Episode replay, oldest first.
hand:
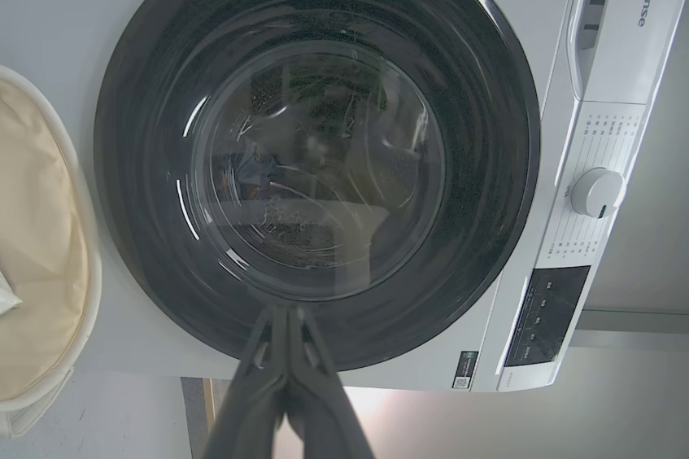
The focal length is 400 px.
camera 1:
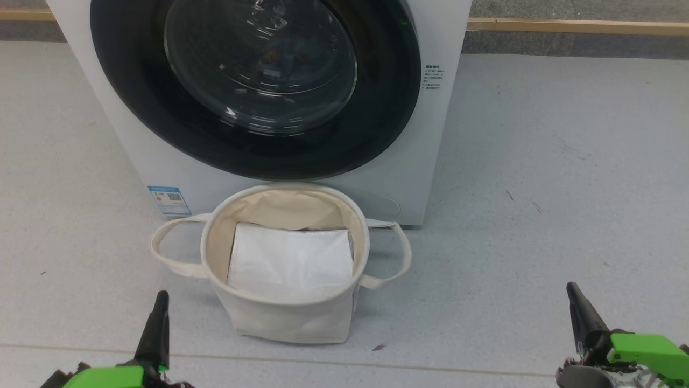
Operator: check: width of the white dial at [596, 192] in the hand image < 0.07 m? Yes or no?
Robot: Yes
